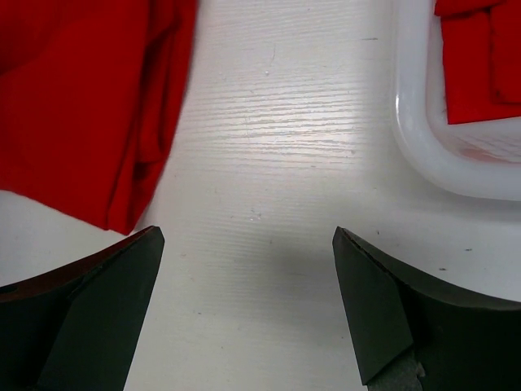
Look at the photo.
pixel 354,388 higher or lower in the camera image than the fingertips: Lower.
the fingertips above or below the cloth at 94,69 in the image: Below.
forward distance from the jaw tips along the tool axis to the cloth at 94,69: 16 cm.
